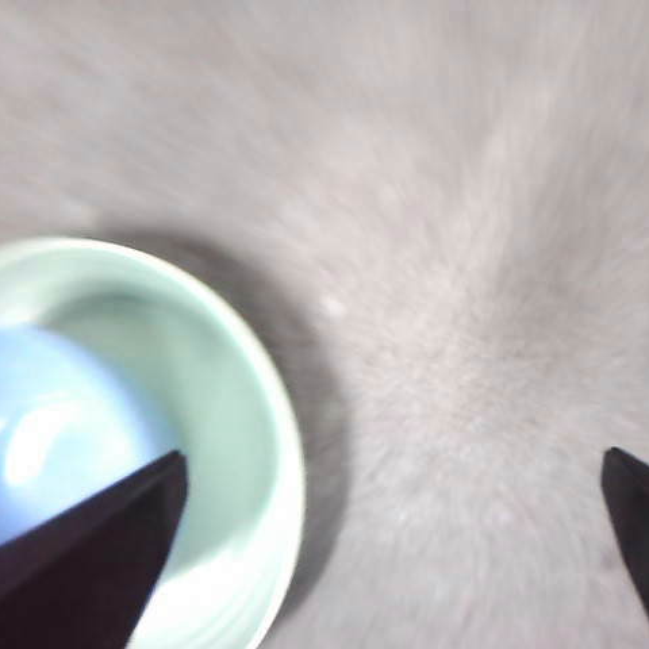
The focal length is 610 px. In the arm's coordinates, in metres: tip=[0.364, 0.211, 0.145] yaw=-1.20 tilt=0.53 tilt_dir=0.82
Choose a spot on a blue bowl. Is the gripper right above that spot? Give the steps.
Blue bowl: at (26, 433)
Going straight down, the gripper lands at: (468, 431)
Error right in the image ≈ -0.179 m
Error up in the image ≈ -0.005 m
Image right, in the arm's axes = (cos(yaw), sin(yaw)) = (cos(-1.20), sin(-1.20)) = (0.362, -0.932)
Image up, in the arm's axes = (-sin(yaw), cos(yaw)) = (0.932, 0.362)
Move = error right × image right + error up × image up = -0.179 × (0.362, -0.932) + (-0.005) × (0.932, 0.362) = (-0.069, 0.165) m
Target = tip + move = (0.364, 0.211) + (-0.069, 0.165) = (0.295, 0.376) m
Distance to move = √((-0.069)² + 0.165²) = 0.179 m
Lined up (within 0.02 m)? 0.179 ≥ 0.02, so no
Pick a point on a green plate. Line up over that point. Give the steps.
Green plate: at (242, 404)
Going straight down, the gripper lands at: (468, 431)
Error right in the image ≈ -0.087 m
Error up in the image ≈ 0.009 m
Image right, in the arm's axes = (cos(yaw), sin(yaw)) = (cos(-1.20), sin(-1.20)) = (0.362, -0.932)
Image up, in the arm's axes = (-sin(yaw), cos(yaw)) = (0.932, 0.362)
Move = error right × image right + error up × image up = -0.087 × (0.362, -0.932) + 0.009 × (0.932, 0.362) = (-0.023, 0.084) m
Target = tip + move = (0.364, 0.211) + (-0.023, 0.084) = (0.341, 0.295) m
Distance to move = √((-0.023)² + 0.084²) = 0.087 m
Already lined up (within 0.02 m)? 0.087 ≥ 0.02, so no
